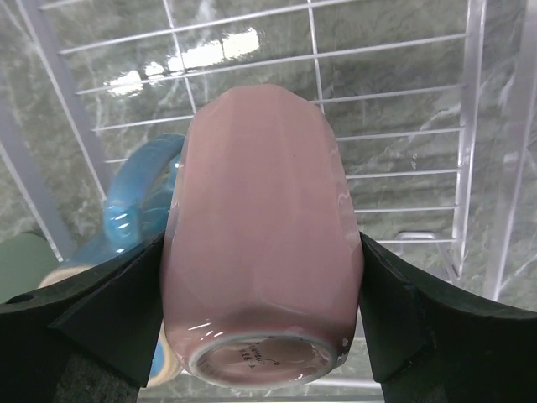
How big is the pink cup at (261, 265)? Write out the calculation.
Actual span ≈ 12.1 cm
Endpoints: (246, 387), (285, 90)
Span in the image = √((285 − 246)² + (387 − 90)²) = 300 px
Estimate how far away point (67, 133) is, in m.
0.30
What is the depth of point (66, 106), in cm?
28.6
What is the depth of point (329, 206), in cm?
11.7
